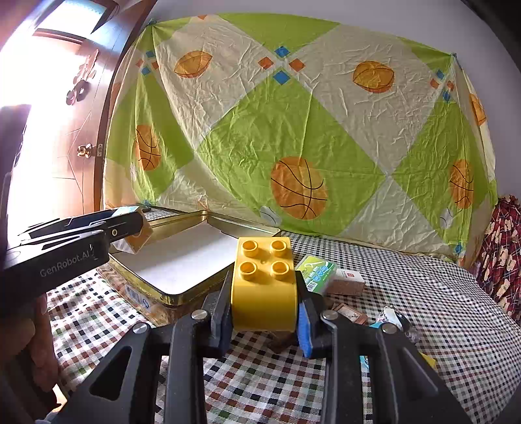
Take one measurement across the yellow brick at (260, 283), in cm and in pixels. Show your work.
Actual span ≈ 3.1 cm
Edge pixels: (232, 283), (297, 285)
Apparent span = √((297 − 232)² + (285 − 283)²) = 65 px
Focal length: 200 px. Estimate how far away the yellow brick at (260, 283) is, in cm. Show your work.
Distance = focal length × actual span ÷ apparent span = 200 × 3.1 ÷ 65 = 9.5 cm
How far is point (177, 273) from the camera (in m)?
0.260
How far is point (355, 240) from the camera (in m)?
0.512
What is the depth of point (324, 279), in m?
0.240
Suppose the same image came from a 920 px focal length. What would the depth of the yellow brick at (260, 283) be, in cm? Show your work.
Distance = focal length × actual span ÷ apparent span = 920 × 3.1 ÷ 65 = 43.9 cm
